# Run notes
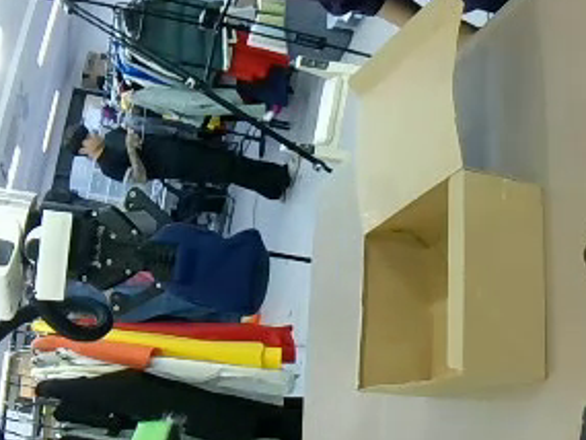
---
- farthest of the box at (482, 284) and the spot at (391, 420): the spot at (391, 420)
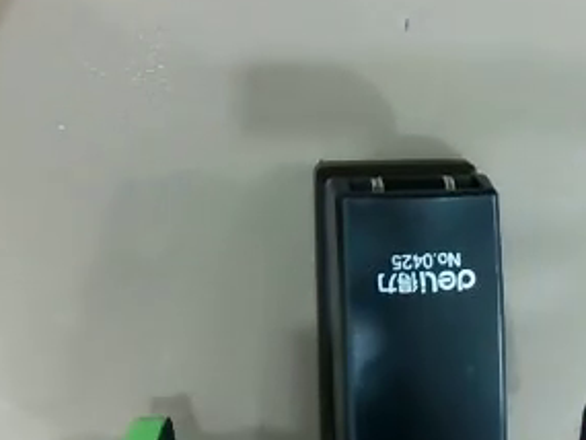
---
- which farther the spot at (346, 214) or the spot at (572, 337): the spot at (572, 337)
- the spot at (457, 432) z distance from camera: 0.12 m
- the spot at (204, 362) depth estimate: 0.16 m
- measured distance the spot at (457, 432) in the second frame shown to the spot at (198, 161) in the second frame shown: 0.08 m
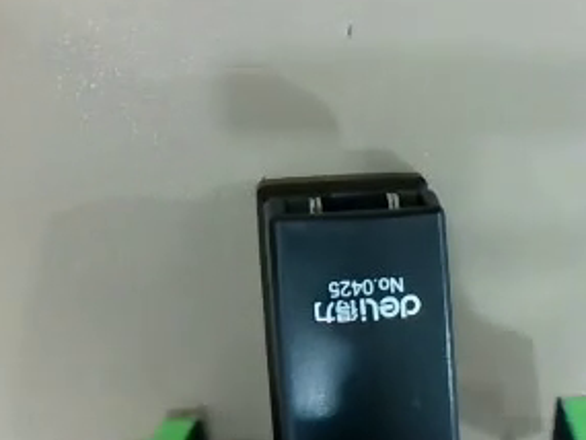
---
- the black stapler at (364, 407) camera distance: 0.11 m
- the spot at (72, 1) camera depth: 0.14 m
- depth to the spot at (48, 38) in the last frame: 0.14 m
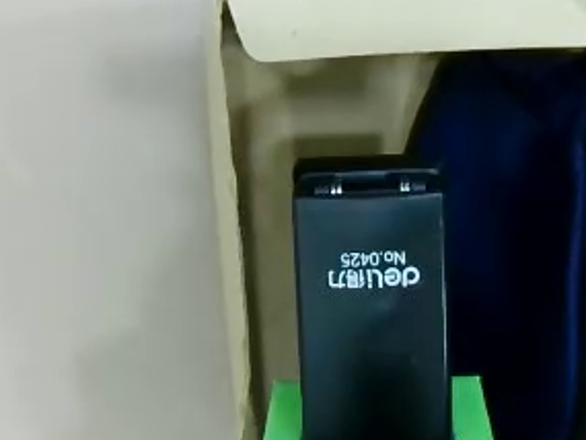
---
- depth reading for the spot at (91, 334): 0.24 m
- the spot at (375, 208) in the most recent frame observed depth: 0.13 m
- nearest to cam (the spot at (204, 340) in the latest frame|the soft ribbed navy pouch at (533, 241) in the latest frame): the soft ribbed navy pouch at (533, 241) in the latest frame
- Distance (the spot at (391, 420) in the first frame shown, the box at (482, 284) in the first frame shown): 0.36 m
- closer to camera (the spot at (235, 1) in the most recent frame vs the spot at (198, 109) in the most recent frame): the spot at (235, 1) in the most recent frame
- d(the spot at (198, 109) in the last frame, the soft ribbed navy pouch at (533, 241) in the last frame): 0.11 m
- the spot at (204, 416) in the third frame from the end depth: 0.17 m
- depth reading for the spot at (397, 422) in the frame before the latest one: 0.11 m
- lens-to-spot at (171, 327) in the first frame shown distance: 2.20 m
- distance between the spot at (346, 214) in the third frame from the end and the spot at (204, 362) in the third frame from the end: 0.06 m
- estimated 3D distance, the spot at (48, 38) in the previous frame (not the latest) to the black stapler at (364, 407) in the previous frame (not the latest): 0.09 m
